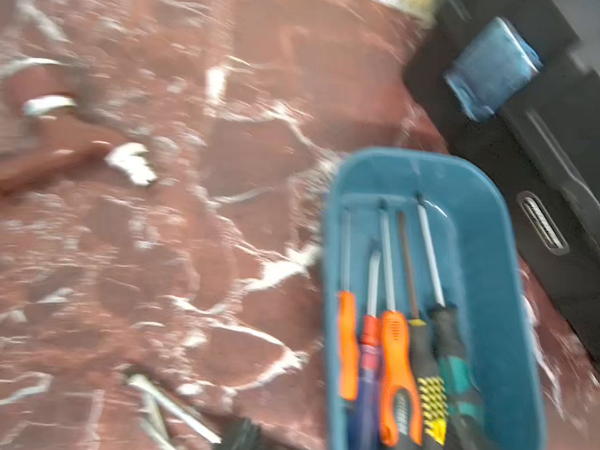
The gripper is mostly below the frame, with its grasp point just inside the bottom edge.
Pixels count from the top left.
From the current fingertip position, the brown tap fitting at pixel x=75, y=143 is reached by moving 19.5 centimeters to the left, 0.2 centimeters up and 20.4 centimeters forward.
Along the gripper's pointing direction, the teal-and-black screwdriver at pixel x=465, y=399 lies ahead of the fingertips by 15.5 centimeters.
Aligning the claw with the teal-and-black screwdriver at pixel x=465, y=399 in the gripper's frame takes 9.1 centimeters to the right and 18.2 centimeters down.
